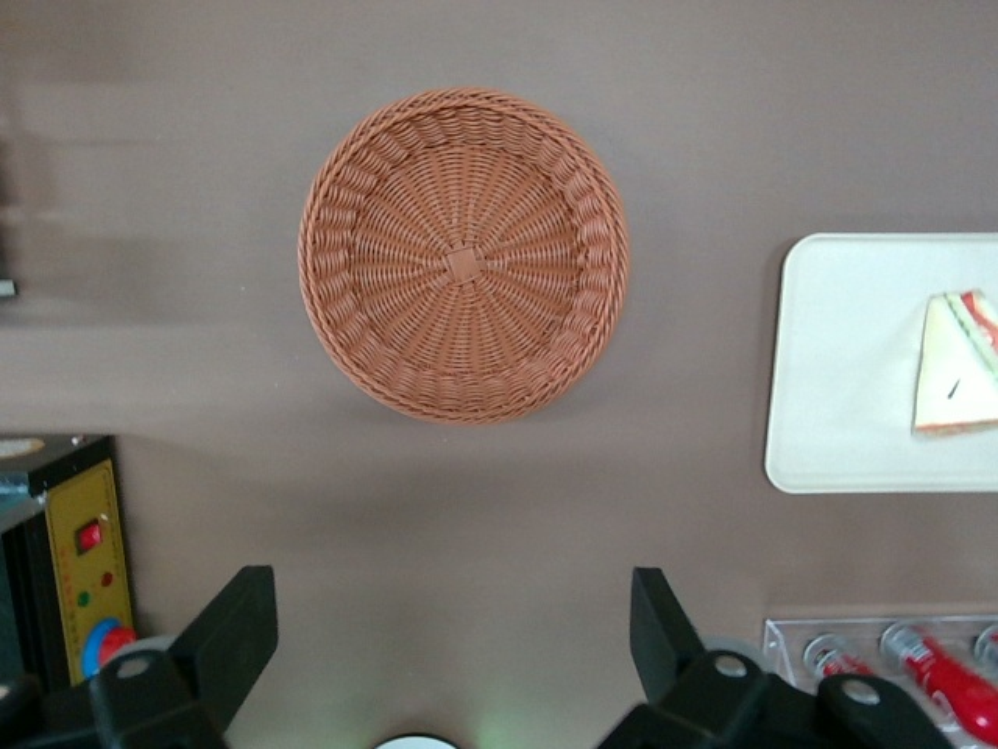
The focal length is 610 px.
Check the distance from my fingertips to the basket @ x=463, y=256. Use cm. Approximately 45 centimeters.
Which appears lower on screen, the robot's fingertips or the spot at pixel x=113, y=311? The robot's fingertips.
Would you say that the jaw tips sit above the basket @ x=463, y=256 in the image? No.
